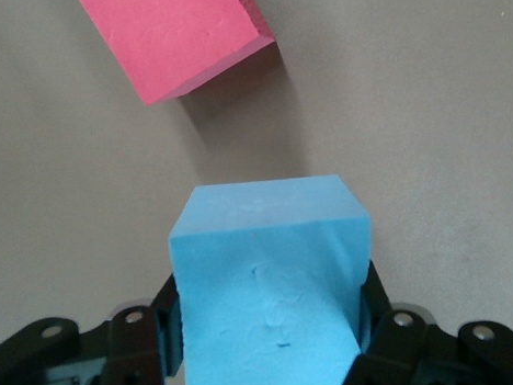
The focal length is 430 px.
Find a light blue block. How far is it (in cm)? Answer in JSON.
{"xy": [270, 255], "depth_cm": 12.5}
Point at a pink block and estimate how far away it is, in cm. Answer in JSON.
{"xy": [170, 4], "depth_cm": 18.3}
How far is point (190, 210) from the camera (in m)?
0.14
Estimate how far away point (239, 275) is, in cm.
12.5
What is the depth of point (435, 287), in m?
0.27
